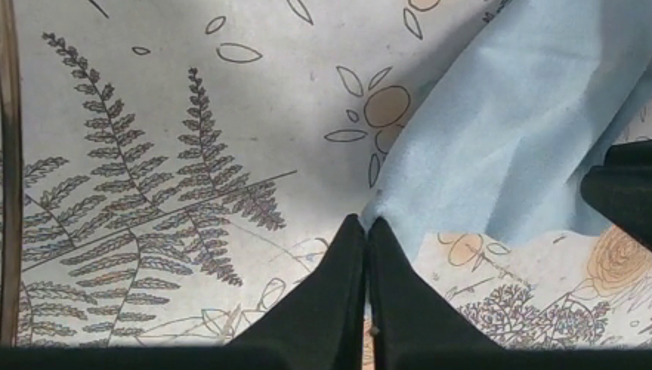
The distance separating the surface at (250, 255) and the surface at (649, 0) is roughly 13.0cm.
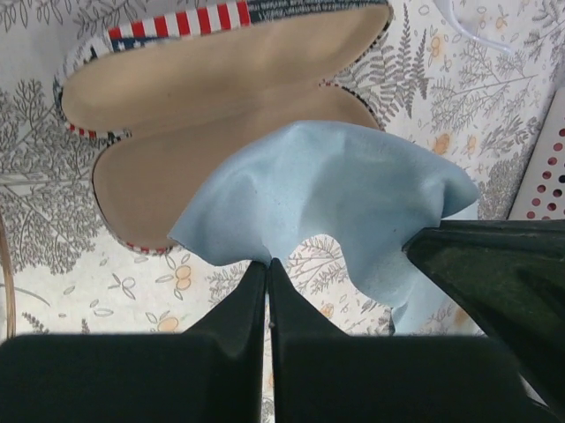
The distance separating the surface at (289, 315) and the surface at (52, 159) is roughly 14.0cm.
